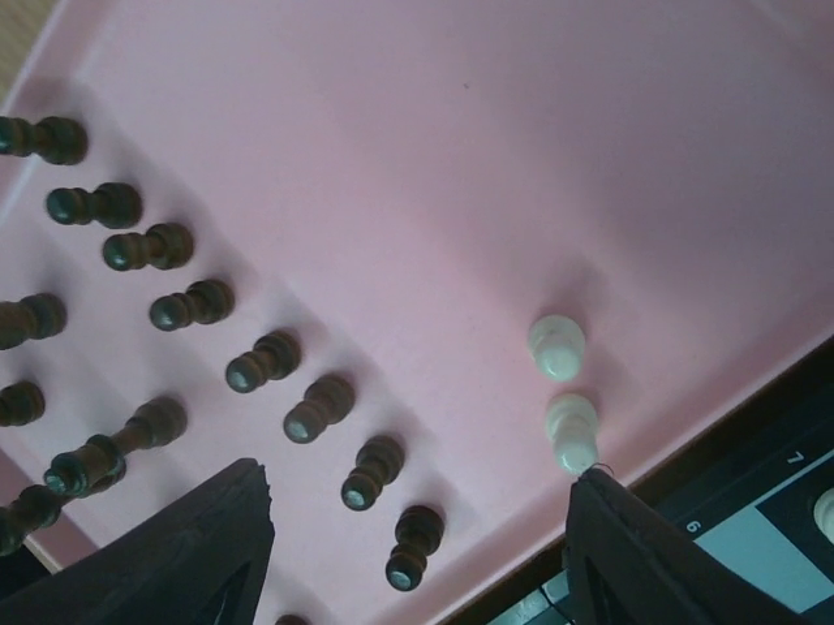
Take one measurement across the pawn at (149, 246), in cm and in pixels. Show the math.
Actual size ≈ 2.8 cm
Endpoints: (103, 248), (193, 245)
Apparent size = √((193 - 103)² + (248 - 245)²) = 90 px
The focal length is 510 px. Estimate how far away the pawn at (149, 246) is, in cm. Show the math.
Depth = focal length × actual size / apparent size = 510 × 2.8 / 90 = 15.9 cm
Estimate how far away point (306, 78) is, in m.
0.15
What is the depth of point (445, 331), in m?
0.16
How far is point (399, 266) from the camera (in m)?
0.16
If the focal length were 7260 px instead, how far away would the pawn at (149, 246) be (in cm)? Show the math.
Depth = focal length × actual size / apparent size = 7260 × 2.8 / 90 = 225.9 cm
